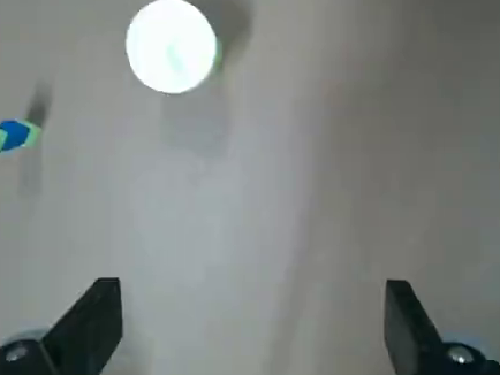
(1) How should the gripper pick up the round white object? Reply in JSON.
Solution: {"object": "round white object", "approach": "center it between the fingers first", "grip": "close gently on opposite sides"}
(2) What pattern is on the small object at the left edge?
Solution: blue with light green ends
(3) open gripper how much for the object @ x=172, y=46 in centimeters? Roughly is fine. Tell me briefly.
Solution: About 8 cm.
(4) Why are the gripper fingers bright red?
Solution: The gripper fingers aren't red; they are black.
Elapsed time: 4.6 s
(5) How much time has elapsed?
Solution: The elapsed time is 4.6 s.
